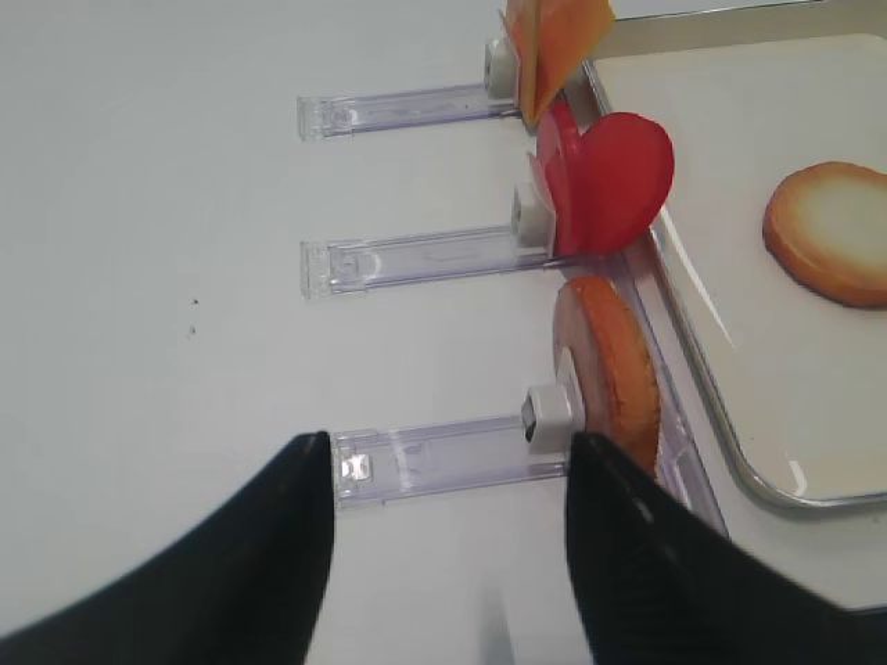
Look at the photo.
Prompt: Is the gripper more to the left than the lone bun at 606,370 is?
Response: Yes

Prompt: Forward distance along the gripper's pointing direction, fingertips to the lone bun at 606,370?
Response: 12.2 centimetres

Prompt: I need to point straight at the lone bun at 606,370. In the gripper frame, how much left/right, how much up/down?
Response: 6.0 centimetres right and 4.6 centimetres down

